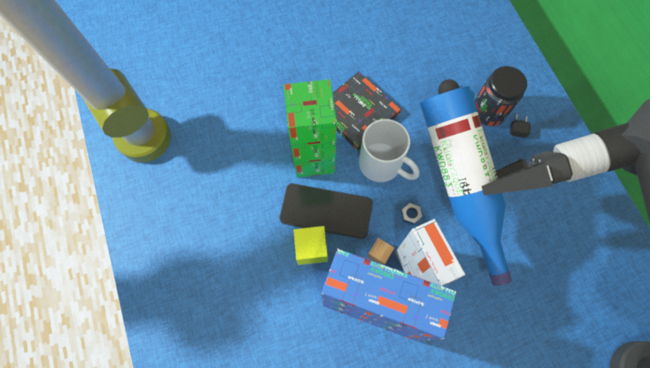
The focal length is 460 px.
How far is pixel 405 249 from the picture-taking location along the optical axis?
73.4 centimetres

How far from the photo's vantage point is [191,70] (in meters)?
0.940

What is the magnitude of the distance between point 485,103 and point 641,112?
9.67 inches

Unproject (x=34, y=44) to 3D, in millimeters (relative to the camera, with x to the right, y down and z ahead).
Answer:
(-353, -170, 561)

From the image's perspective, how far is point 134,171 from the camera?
0.867m

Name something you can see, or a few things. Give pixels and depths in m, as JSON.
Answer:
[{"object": "plug", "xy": [520, 127], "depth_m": 0.867}, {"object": "cube", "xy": [380, 251], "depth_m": 0.782}, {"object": "box", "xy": [387, 297], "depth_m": 0.589}]

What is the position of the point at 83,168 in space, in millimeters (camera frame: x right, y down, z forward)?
(-972, -63, 1859)

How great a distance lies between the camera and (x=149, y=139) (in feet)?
2.779

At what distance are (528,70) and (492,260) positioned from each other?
1.466 feet

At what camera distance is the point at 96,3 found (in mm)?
996

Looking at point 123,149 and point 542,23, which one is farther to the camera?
point 542,23

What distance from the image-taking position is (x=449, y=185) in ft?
2.276

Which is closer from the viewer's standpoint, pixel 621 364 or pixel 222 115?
pixel 621 364

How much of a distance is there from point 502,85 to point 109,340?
1.543m

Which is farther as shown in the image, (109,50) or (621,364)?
(109,50)

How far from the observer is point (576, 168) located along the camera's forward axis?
0.652 m

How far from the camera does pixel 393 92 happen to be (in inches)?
36.24

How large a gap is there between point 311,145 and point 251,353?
356mm
